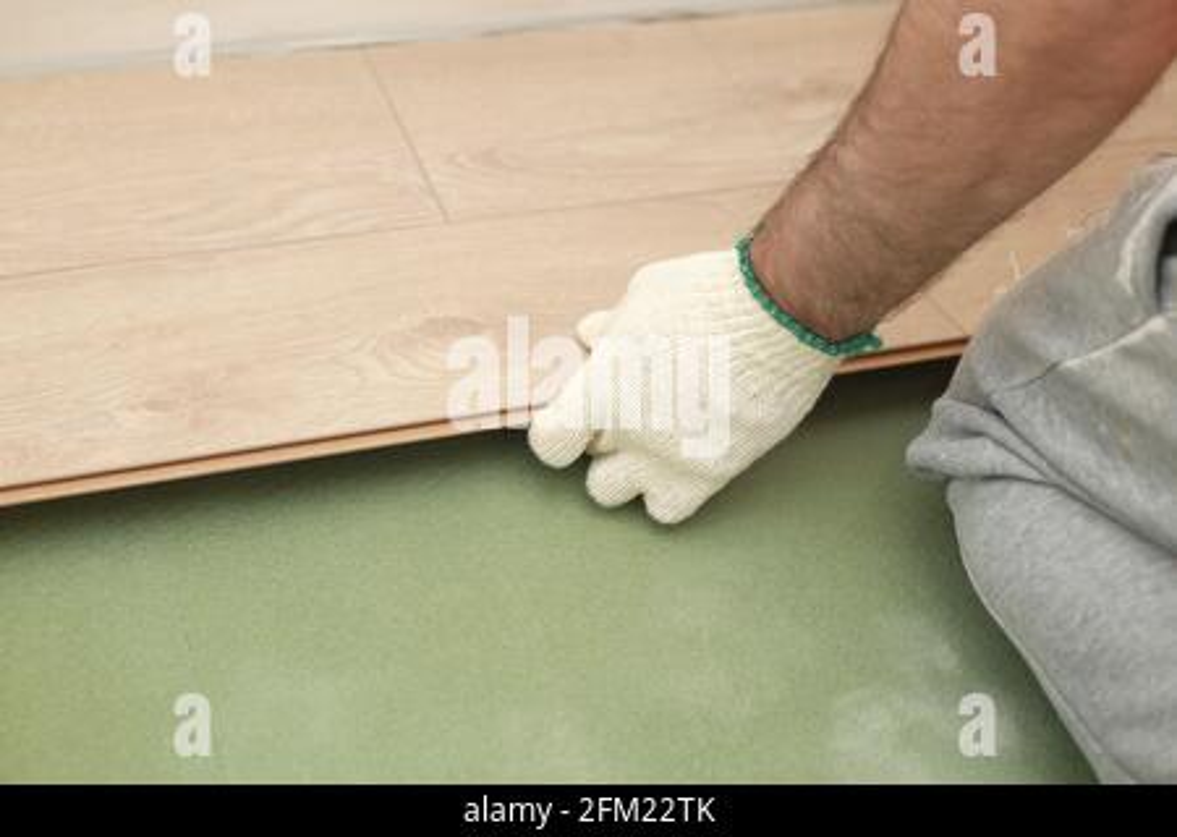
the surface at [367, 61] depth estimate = 1.6m.
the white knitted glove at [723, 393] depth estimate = 1.2m.
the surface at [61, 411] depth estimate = 1.2m.
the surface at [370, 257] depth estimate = 1.4m.
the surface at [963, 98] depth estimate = 1.1m.
